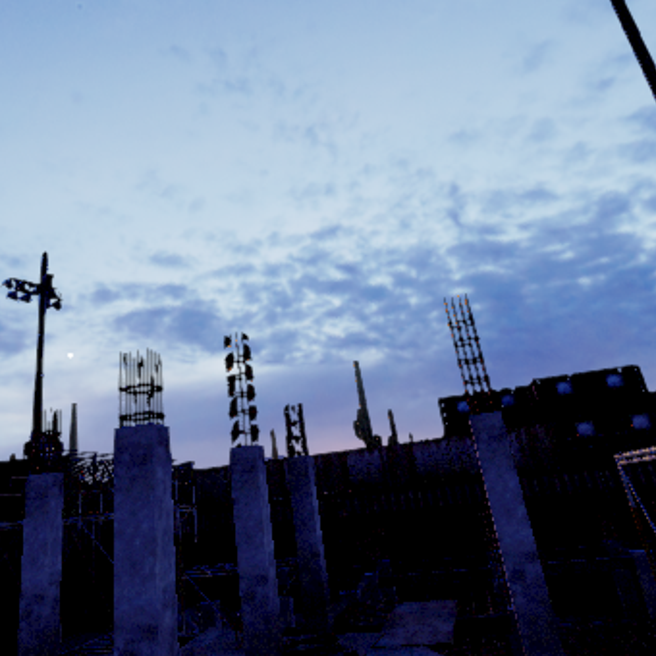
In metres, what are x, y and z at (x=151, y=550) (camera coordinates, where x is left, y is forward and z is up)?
(2.38, 8.47, -2.83)

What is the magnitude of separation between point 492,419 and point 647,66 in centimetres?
820

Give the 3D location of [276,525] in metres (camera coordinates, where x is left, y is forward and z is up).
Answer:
(3.29, 37.85, -10.94)

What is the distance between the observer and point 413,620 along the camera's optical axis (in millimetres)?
17221

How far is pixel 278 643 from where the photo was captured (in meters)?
13.1

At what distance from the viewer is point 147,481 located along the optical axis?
869cm

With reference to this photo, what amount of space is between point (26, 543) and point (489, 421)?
10348 mm

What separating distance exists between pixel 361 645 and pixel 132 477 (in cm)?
818

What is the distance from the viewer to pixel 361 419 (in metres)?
51.2

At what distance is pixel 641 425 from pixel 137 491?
35.3 meters

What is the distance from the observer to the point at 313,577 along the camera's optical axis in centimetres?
1777

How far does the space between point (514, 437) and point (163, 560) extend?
108ft

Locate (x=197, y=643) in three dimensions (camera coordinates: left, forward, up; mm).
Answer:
(3453, 16892, -7737)

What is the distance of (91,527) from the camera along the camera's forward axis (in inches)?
1038

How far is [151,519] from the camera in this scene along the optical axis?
337 inches

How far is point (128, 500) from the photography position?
342 inches

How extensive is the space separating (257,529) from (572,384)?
32390 millimetres

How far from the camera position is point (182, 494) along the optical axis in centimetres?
3758
